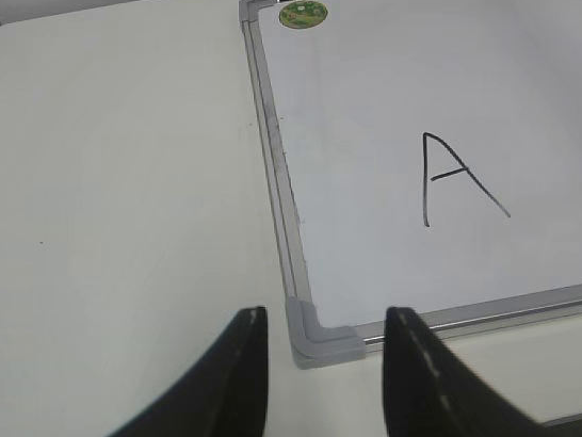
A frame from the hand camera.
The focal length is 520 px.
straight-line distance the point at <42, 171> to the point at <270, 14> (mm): 297
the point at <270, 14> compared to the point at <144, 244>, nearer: point at <144, 244>
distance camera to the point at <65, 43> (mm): 616
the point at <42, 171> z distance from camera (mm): 490
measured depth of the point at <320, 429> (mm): 325
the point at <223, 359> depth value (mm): 93
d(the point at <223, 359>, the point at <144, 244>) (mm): 350
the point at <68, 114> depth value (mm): 536
